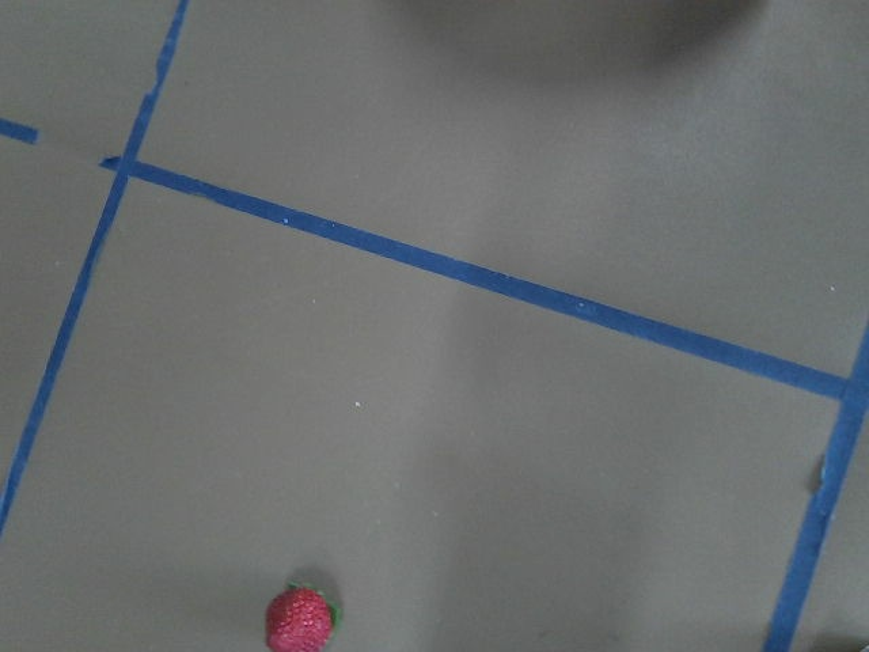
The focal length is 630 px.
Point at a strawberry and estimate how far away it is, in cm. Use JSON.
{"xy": [300, 617], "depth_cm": 29.2}
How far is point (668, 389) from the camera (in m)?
0.287
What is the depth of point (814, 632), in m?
0.263
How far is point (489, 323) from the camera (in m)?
0.309
